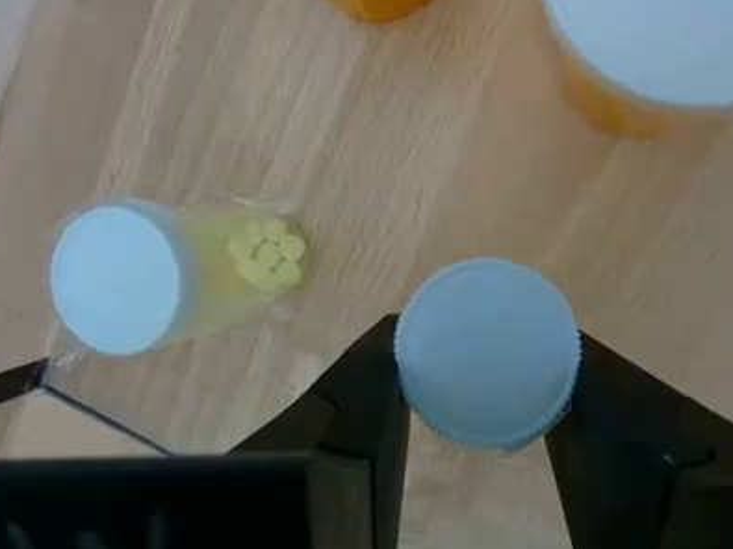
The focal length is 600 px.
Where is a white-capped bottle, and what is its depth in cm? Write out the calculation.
Position in the image: (487, 353)
Edge pixels: (397, 322), (573, 381)
Size in the image = sqrt((573 - 397)^2 + (381 - 322)^2) = 186 px
Real size ≈ 2.6 cm
Distance = focal length * real size / size in the image = 600 * 2.6 / 186 = 8.4 cm
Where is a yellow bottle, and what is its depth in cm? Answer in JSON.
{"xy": [173, 271], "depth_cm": 10.1}
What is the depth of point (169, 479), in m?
0.035
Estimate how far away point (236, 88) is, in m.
0.163
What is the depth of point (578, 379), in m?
0.082
